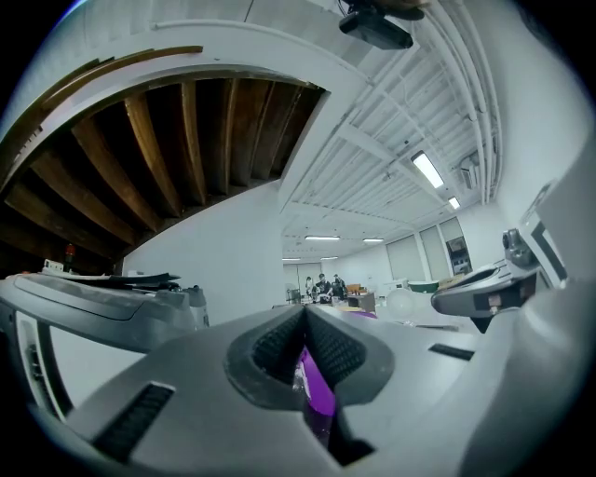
line length the spot at (294, 224) to the spot at (273, 119) (meters): 2.70
distance camera to the spot at (353, 172) (meters): 2.07
estimated depth of the spot at (273, 119) (meters): 0.99
which farther the spot at (359, 189) vs the spot at (369, 144): spot at (359, 189)
depth reading for the spot at (424, 204) (meters): 3.12
the spot at (211, 227) depth (from camera) (meters): 1.33
the spot at (294, 224) camera depth (meters): 3.60
